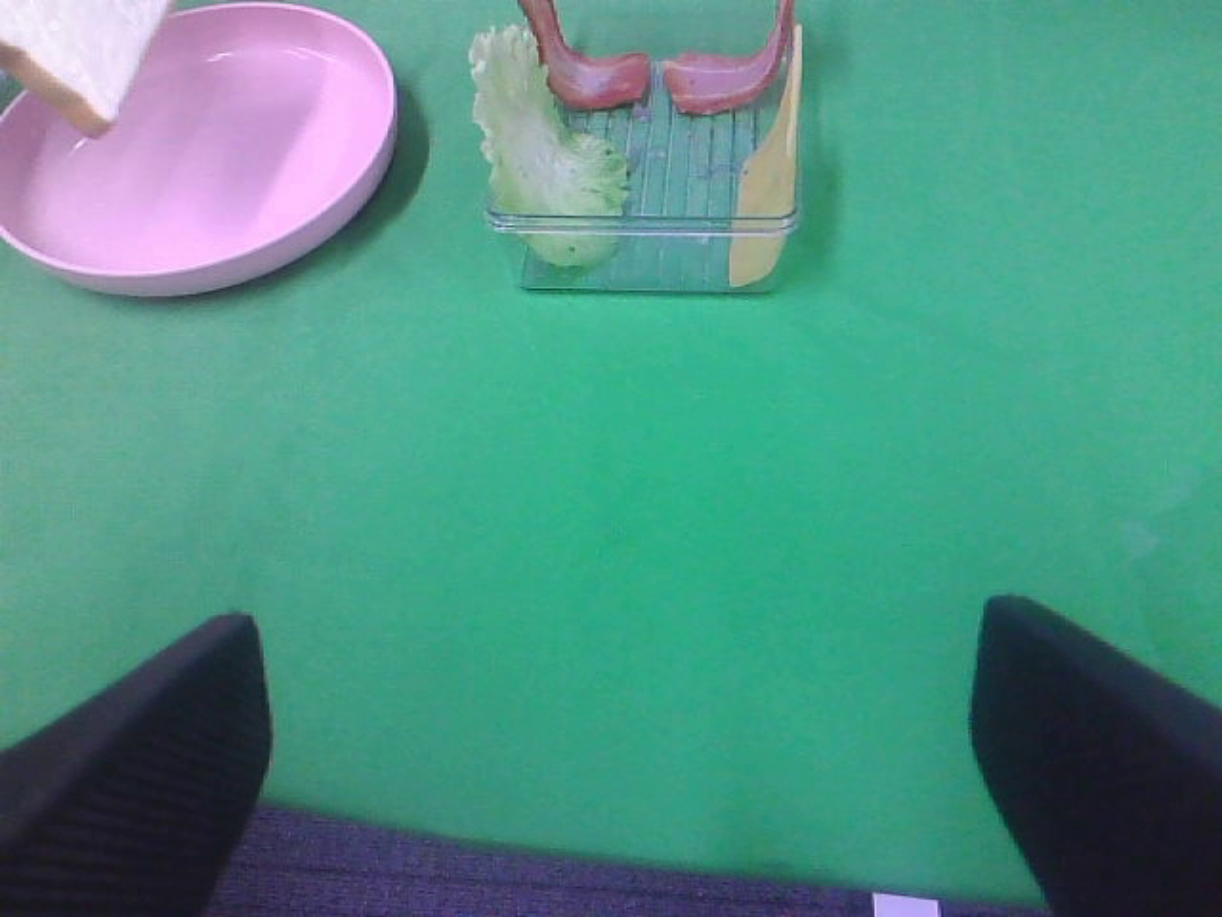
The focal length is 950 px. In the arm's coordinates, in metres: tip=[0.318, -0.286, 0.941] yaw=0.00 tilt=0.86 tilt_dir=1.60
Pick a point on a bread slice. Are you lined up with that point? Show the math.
Bread slice: at (73, 52)
Spot straight below the gripper: (621, 839)
Offset right in the picture: about -0.211 m
Offset up in the picture: about 0.281 m
Picture right, in the arm's axes = (cos(yaw), sin(yaw)) = (cos(0.00), sin(0.00)) = (1.000, 0.000)
Picture up, in the arm's axes = (-sin(yaw), cos(yaw)) = (0.000, 1.000)
Move = offset right * picture right + offset up * picture up = -0.211 * (1.000, 0.000) + 0.281 * (0.000, 1.000) = (-0.211, 0.281) m
Target = tip + move = (0.318, -0.286) + (-0.211, 0.281) = (0.107, -0.005) m
Length of the move = sqrt((-0.211)^2 + 0.281^2) = 0.351 m
Lined up (within 0.02 m)? 0.351 >= 0.02, so no
